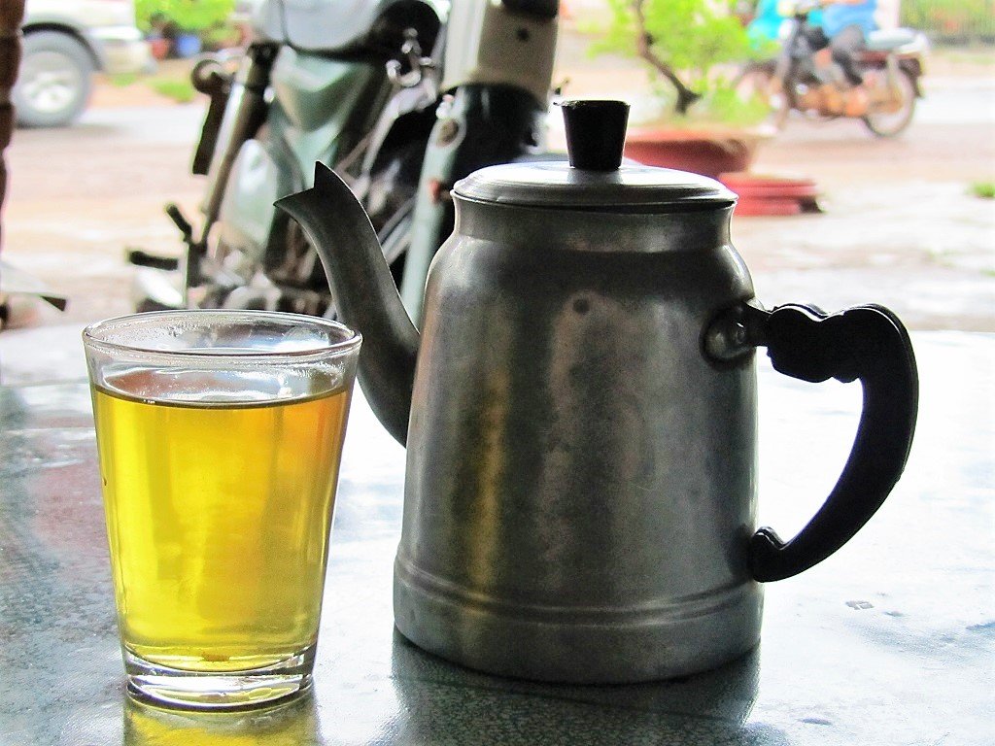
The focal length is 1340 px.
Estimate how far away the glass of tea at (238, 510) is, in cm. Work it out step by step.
Opposite edges: (220, 309), (220, 711)
Actual size ≈ 18.0 cm
Size in the image = 711 − 309 = 402 px
Distance from the camera = focal length × actual size ÷ size in the image = 1340 × 18.0 ÷ 402 = 60.0 cm
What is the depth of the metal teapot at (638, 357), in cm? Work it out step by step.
Opposite edges: (360, 389), (920, 389)
Actual size ≈ 26.3 cm
Size in the image = 920 − 360 = 560 px
Distance from the camera = focal length × actual size ÷ size in the image = 1340 × 26.3 ÷ 560 = 62.9 cm
